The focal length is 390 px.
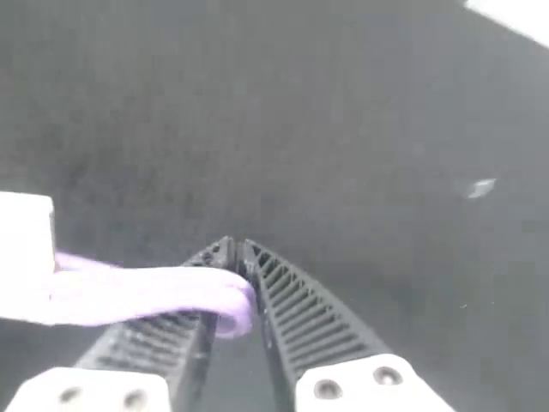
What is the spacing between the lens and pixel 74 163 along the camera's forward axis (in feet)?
0.760

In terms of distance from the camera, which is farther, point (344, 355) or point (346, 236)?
point (346, 236)

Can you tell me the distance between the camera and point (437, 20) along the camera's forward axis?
13.40 inches

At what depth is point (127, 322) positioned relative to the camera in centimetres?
9.5

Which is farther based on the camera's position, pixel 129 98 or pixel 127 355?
pixel 129 98

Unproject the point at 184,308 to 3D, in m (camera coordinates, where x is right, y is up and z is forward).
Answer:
(-0.025, -0.027, 0.101)

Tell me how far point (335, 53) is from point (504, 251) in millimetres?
198

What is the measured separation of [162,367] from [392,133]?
0.255 m

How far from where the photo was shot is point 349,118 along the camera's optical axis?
0.289 m

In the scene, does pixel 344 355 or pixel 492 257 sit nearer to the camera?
pixel 344 355

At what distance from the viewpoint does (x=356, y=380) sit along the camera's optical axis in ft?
0.258

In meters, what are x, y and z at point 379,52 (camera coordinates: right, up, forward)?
(0.080, 0.125, 0.315)

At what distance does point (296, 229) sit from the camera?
0.253 metres

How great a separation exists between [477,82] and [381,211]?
0.158 meters

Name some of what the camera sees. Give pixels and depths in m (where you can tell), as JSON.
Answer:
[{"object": "strap", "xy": [145, 292], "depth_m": 0.096}, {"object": "tag", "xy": [24, 250]}]

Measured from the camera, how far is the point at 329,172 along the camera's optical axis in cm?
27.2

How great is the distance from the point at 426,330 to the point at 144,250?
0.186 meters

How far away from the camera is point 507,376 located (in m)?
0.261
